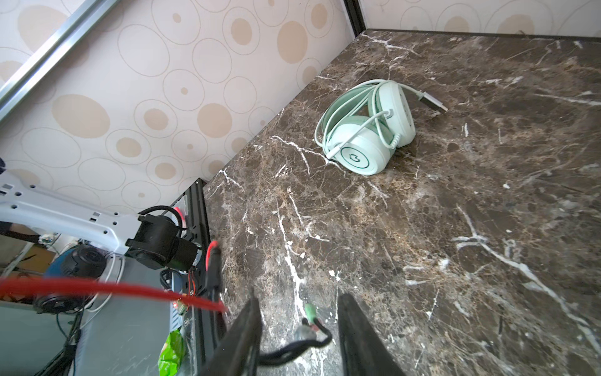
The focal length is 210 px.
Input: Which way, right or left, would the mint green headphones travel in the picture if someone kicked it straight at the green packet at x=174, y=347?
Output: Left.
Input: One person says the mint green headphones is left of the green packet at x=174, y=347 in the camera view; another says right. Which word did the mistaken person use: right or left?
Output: Left.
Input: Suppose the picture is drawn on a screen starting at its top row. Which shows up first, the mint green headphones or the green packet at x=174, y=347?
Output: The mint green headphones.
